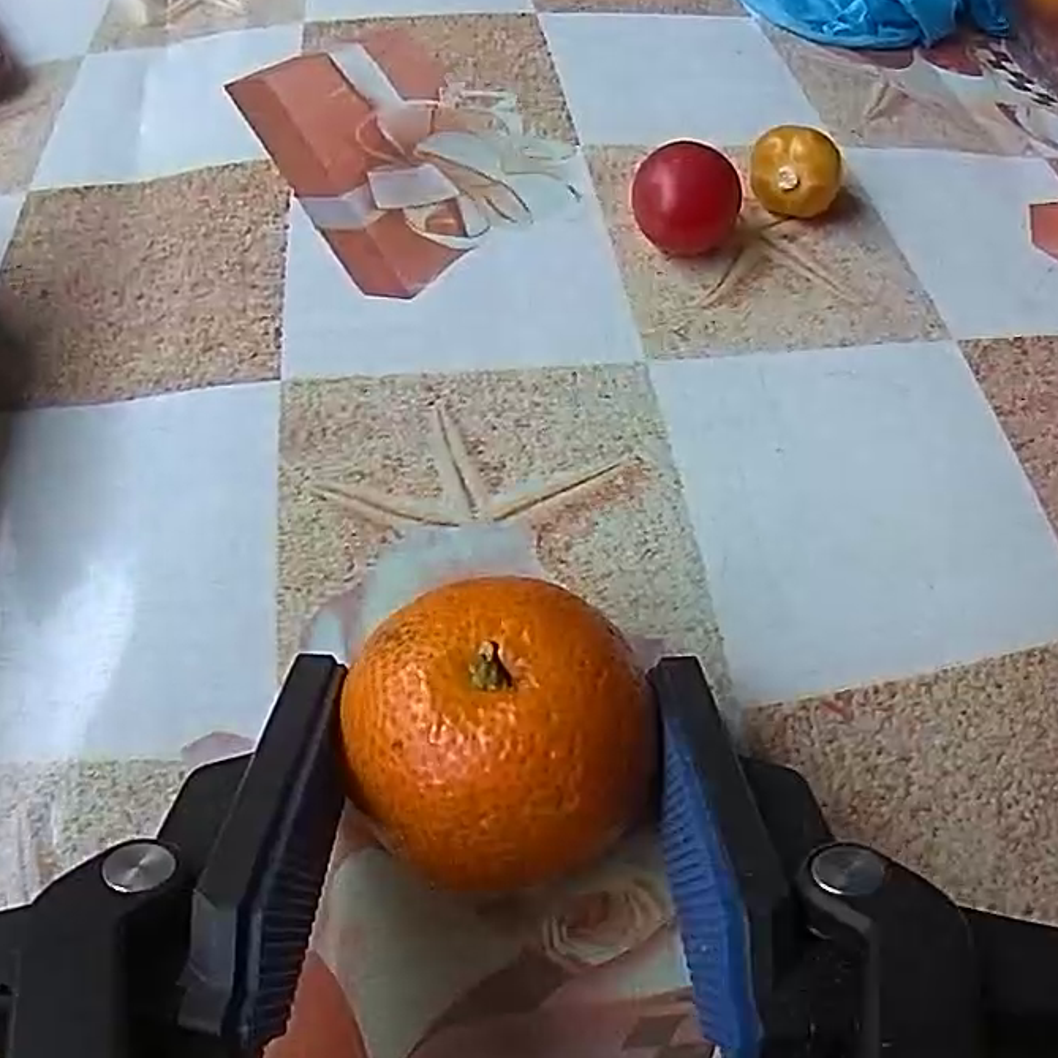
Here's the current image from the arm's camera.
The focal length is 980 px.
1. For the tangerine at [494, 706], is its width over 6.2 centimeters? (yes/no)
No.
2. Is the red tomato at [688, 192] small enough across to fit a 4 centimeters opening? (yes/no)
Yes.
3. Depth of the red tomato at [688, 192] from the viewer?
17.8 centimeters.
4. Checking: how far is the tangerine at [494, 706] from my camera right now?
10.1 centimeters.
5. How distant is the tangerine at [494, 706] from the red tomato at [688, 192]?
11.3 centimeters.
